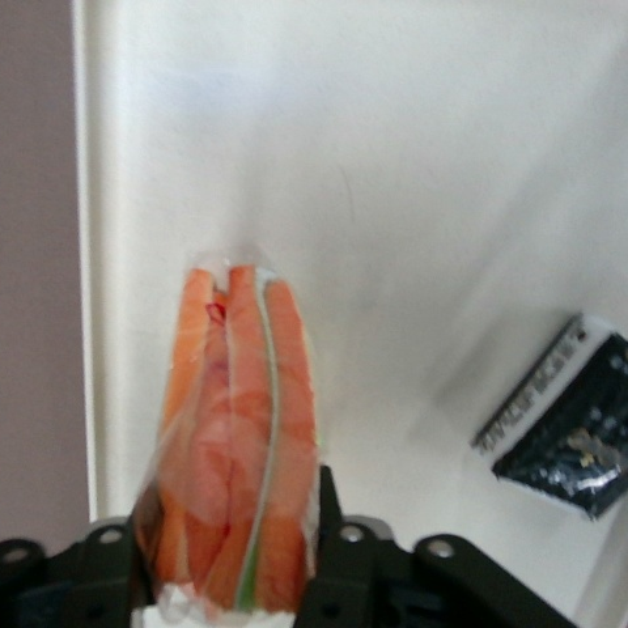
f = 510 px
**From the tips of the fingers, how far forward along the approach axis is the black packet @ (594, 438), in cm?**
Projected onto the approach axis, the distance from the fingertips to the black packet @ (594, 438) comes to 3.7 centimetres.

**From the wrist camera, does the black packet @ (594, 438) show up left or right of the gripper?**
Relative to my fingers, the black packet @ (594, 438) is on my right.

